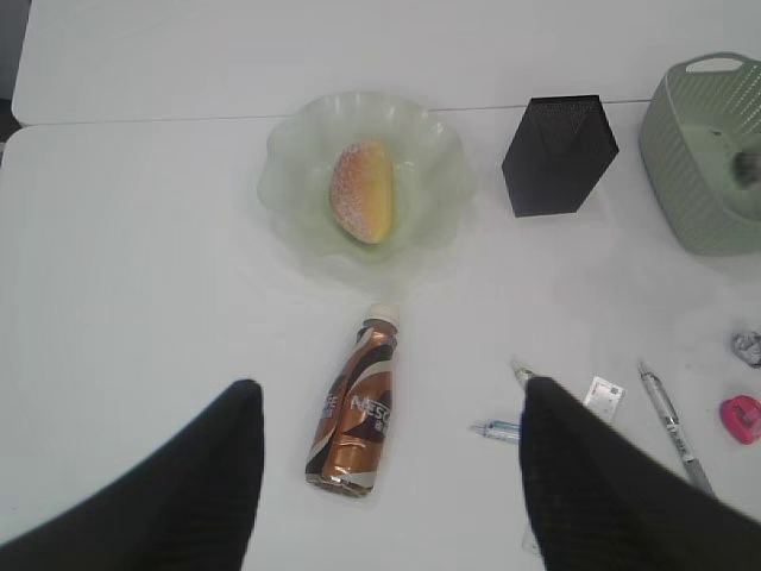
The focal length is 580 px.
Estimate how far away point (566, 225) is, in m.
0.643
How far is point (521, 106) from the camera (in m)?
0.718
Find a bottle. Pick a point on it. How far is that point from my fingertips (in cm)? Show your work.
Where the fingertips would meet: at (392, 419), depth ≈ 12.0 cm
Bottle: at (357, 411), depth ≈ 47.7 cm
Forward = object depth - fingertip depth = 47.7 - 12.0 = 35.7 cm
Right of the fingertips ≈ -2.2 cm
Down from the fingertips ≈ 8.7 cm
Distance = sqrt(forward^2 + right^2 + down^2) = sqrt(35.7^2 + (-2.2)^2 + 8.7^2) = 36.8 cm
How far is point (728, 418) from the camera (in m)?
0.547
